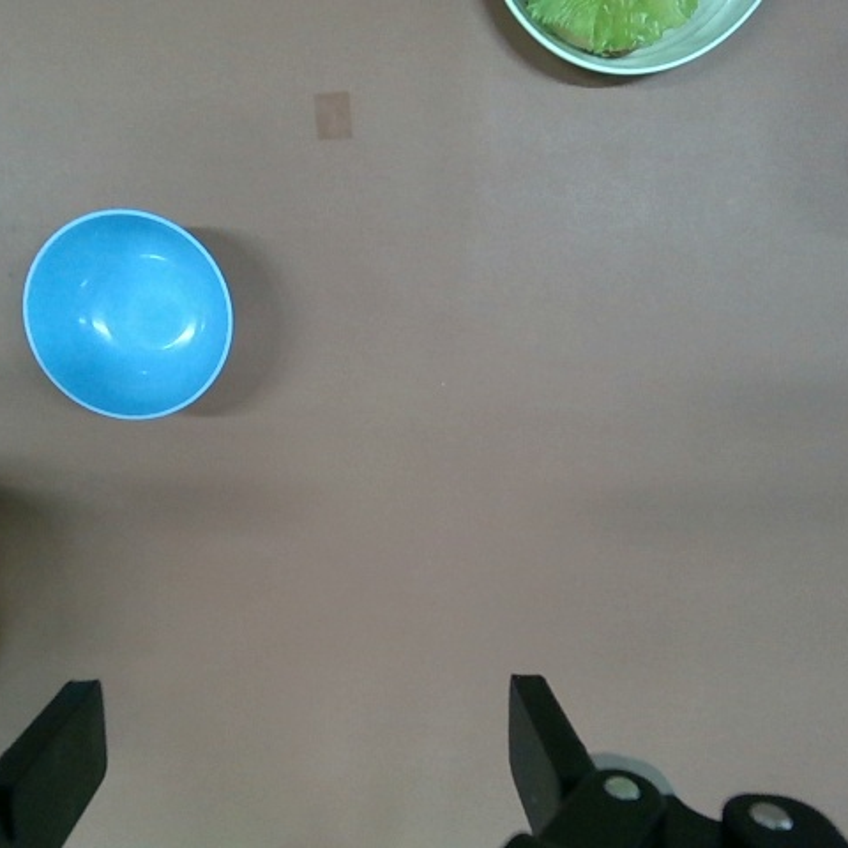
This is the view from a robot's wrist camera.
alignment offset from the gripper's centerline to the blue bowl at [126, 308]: Left: 0.151 metres, then up: 0.121 metres.
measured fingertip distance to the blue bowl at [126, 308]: 0.383 metres.
